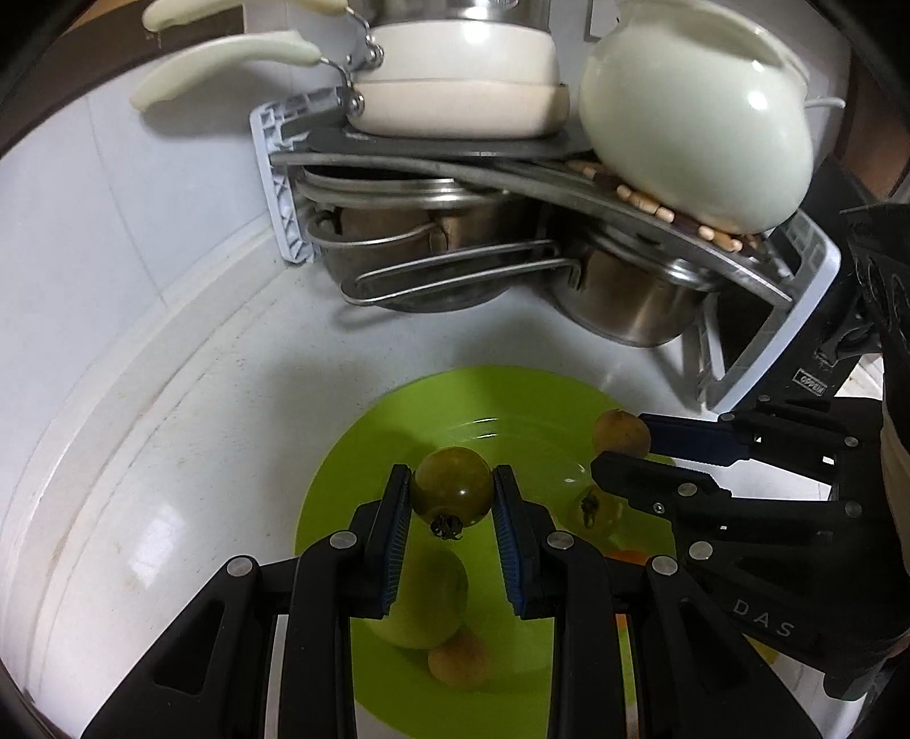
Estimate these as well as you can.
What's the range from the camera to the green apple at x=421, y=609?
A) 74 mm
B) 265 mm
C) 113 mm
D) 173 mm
C)
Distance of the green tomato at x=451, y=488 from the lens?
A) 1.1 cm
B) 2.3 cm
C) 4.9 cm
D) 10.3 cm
D)
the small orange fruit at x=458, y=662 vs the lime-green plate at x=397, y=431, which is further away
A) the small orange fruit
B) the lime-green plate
B)
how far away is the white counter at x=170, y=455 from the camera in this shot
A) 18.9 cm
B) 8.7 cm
A)
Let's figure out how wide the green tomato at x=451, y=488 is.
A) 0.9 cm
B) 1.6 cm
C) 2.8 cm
C)
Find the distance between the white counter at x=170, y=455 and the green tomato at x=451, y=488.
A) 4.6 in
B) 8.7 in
B)
